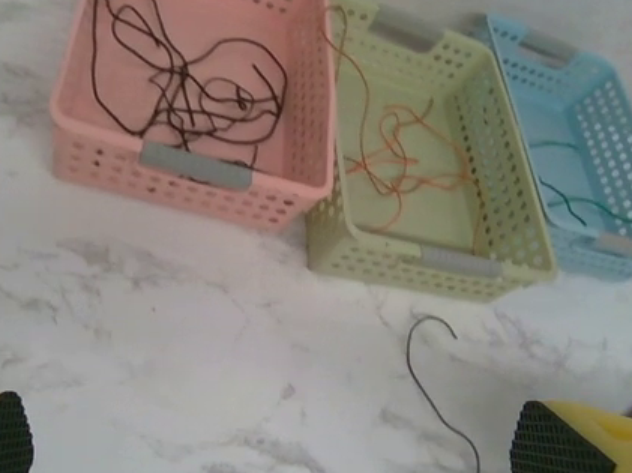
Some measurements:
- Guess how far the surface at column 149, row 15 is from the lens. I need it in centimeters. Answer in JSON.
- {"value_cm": 56.3}
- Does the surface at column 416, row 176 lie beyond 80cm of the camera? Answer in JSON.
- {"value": false}
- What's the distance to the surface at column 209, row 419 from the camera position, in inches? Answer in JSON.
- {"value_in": 15.9}
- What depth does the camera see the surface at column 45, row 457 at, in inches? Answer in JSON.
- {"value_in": 13.6}
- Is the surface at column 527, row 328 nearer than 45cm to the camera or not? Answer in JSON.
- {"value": false}
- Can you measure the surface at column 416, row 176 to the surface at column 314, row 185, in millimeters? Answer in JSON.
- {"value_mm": 190}
